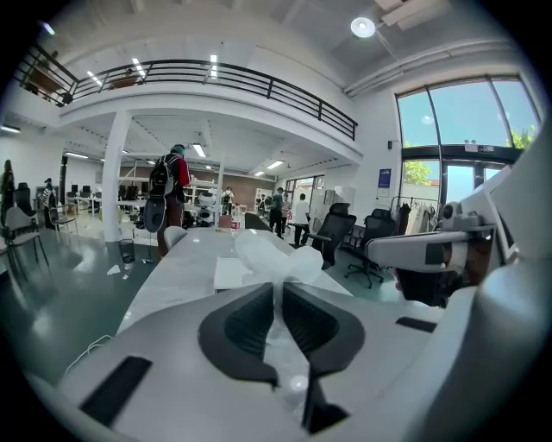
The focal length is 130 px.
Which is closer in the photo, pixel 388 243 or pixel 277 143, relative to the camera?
pixel 388 243

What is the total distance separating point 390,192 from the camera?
2.279 metres

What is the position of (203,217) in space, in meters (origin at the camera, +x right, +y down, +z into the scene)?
(-1.278, -0.037, 2.136)

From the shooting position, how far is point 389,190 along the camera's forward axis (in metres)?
2.296

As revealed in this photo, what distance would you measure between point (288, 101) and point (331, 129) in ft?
3.717

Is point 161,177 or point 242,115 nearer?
point 161,177

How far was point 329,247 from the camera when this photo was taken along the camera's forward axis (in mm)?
1357

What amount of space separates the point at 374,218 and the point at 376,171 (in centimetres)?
154.7

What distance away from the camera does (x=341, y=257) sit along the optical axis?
262.0 cm

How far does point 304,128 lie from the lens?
2293 millimetres

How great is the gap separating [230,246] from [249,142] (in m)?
3.729

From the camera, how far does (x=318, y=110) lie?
8.181 ft

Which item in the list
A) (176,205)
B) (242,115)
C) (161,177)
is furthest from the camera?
(242,115)

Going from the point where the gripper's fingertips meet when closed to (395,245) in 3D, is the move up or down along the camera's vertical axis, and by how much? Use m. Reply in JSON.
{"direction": "up", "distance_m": 0.029}

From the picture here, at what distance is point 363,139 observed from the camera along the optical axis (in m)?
2.834

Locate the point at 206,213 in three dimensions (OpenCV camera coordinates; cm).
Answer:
(-126.4, -11.7, 220.2)

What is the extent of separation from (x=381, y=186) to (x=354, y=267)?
1968mm

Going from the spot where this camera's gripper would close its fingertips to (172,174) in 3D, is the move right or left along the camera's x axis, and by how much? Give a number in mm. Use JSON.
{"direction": "left", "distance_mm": 1296}

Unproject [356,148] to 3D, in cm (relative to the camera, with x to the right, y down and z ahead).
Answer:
(207.2, -183.3, 278.8)

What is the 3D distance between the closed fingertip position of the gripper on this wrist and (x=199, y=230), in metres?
0.962

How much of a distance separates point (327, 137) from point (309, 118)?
1.993 feet

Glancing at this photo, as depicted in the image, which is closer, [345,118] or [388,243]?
[388,243]

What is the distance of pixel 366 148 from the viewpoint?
2770mm

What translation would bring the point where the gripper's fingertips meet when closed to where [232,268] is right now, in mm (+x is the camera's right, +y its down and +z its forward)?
(-139, 91, 258)

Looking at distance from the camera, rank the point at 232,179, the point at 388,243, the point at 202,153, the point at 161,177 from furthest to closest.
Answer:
the point at 232,179
the point at 202,153
the point at 161,177
the point at 388,243

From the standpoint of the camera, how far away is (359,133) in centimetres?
292.7

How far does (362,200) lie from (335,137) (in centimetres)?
167.9
